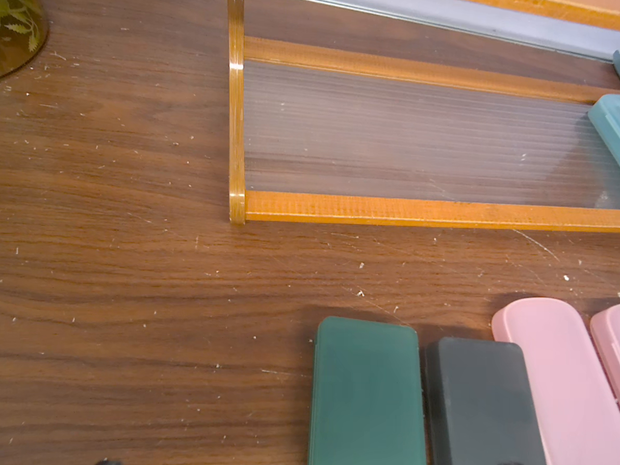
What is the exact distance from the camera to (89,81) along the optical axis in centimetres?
32.8

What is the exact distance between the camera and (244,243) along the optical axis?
0.276m

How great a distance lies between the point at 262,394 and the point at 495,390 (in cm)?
15.8

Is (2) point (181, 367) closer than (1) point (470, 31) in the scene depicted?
Yes

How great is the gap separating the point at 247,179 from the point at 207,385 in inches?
5.65

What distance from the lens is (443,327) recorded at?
270mm

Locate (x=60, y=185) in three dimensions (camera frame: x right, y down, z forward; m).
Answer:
(-0.187, -0.031, 0.274)

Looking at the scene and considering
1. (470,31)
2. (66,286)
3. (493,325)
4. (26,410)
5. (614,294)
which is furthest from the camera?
(470,31)

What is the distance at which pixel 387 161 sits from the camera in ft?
1.081

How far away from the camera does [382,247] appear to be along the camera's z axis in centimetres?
29.6

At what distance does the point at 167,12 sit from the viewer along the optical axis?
39.5cm

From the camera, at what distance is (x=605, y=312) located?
287mm

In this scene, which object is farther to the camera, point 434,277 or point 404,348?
point 434,277

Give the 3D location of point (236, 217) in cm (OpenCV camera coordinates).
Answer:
(-5.3, -0.9, 25.9)

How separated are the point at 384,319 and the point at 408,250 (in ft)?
0.214

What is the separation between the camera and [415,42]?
1.517 feet

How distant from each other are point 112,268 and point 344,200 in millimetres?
177

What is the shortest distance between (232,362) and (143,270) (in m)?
0.089

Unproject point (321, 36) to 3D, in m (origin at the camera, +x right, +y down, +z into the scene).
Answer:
(0.014, -0.209, 0.428)

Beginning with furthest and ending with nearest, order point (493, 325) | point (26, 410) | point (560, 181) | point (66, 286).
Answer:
point (560, 181), point (493, 325), point (66, 286), point (26, 410)

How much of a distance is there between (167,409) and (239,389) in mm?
44

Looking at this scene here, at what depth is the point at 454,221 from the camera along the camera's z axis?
0.980 feet

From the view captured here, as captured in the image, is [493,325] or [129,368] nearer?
[129,368]
